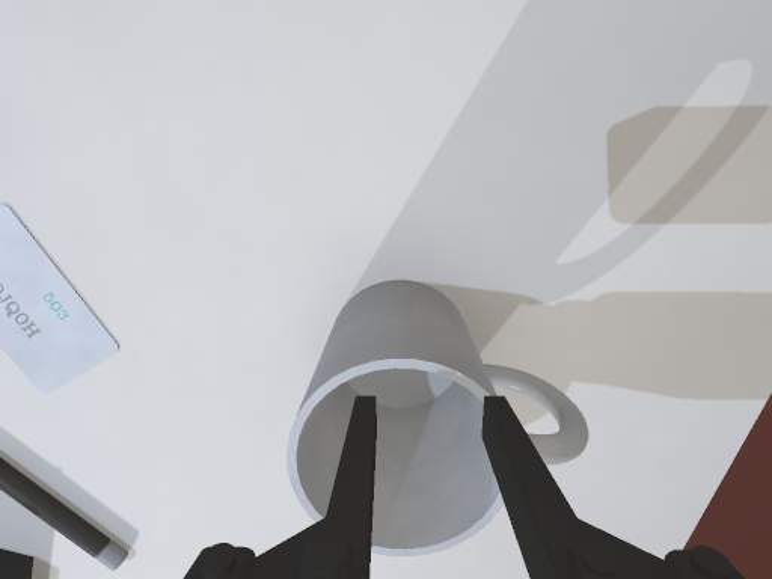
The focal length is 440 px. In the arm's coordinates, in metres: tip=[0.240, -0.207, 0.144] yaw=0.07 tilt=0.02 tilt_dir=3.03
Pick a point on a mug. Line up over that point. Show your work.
Mug: at (415, 418)
Spot straight below the gripper: (414, 297)
Gap right in the picture ~ 0.000 m
Gap up in the picture ~ -0.058 m
Picture right, in the arm's axes = (cos(yaw), sin(yaw)) = (cos(0.07), sin(0.07)) = (0.998, 0.070)
Picture up, in the arm's axes = (-sin(yaw), cos(yaw)) = (-0.070, 0.998)
Move = gap right * picture right + gap up * picture up = 0.000 * (0.998, 0.070) + (-0.058) * (-0.070, 0.998) = (0.004, -0.058) m
Target = tip + move = (0.240, -0.207) + (0.004, -0.058) = (0.244, -0.265) m
Length of the move = sqrt(0.004**2 + (-0.058)**2) = 0.058 m
Lined up before the move (within 0.02 m)? 0.058 >= 0.02, so no
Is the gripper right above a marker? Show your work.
Marker: at (61, 516)
Spot straight below the gripper: (414, 297)
Gap right in the picture ~ -0.196 m
Gap up in the picture ~ -0.127 m
Picture right, in the arm's axes = (cos(yaw), sin(yaw)) = (cos(0.07), sin(0.07)) = (0.998, 0.070)
Picture up, in the arm's axes = (-sin(yaw), cos(yaw)) = (-0.070, 0.998)
Move = gap right * picture right + gap up * picture up = -0.196 * (0.998, 0.070) + (-0.127) * (-0.070, 0.998) = (-0.187, -0.140) m
Target = tip + move = (0.240, -0.207) + (-0.187, -0.140) = (0.053, -0.347) m
Length of the move = sqrt((-0.187)**2 + (-0.140)**2) = 0.234 m
Lined up (within 0.02 m)? 0.234 >= 0.02, so no
